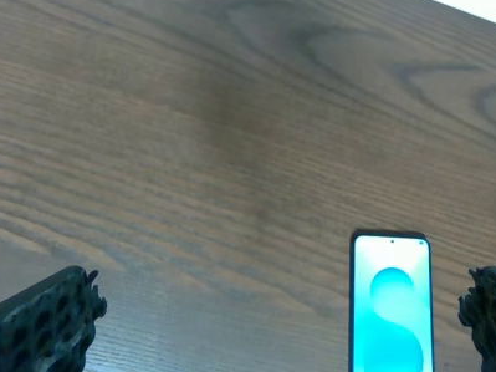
### Where does the phone near 392,347 sit laterally compared with the fingertips, in m? Answer in JSON. Positive means left.
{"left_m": -0.10}

### What distance is the phone near 392,347 from the camera at, in m? Answer in JSON.
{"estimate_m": 0.34}

